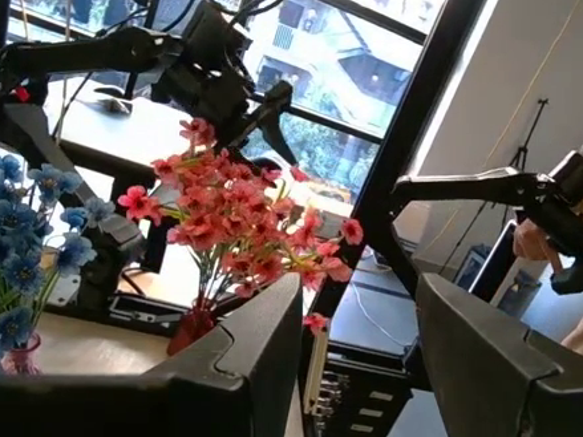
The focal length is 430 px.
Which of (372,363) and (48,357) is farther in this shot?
(372,363)

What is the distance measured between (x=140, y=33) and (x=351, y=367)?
0.645 metres

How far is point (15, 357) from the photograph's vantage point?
50.8cm

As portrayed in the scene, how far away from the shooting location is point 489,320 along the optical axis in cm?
7.5

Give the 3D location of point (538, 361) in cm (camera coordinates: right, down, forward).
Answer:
(3.6, 2.1, 6.0)

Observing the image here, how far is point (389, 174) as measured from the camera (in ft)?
2.057

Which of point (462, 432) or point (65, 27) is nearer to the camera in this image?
point (462, 432)

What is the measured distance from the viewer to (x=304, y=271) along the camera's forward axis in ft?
1.538

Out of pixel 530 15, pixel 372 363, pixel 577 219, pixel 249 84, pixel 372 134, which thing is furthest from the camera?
pixel 372 134

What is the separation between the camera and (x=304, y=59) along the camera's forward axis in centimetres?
296.1

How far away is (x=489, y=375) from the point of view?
6.6 cm

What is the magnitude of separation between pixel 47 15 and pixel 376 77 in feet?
6.980

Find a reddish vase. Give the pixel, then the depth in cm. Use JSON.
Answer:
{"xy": [193, 326], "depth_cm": 69.6}

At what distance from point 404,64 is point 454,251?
1.423 m

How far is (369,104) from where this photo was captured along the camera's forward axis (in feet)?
10.090

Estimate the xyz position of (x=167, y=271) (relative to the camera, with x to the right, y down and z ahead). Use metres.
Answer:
(-0.243, 0.105, 0.871)

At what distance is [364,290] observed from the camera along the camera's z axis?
2.754m

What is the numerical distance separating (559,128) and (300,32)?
1.849m
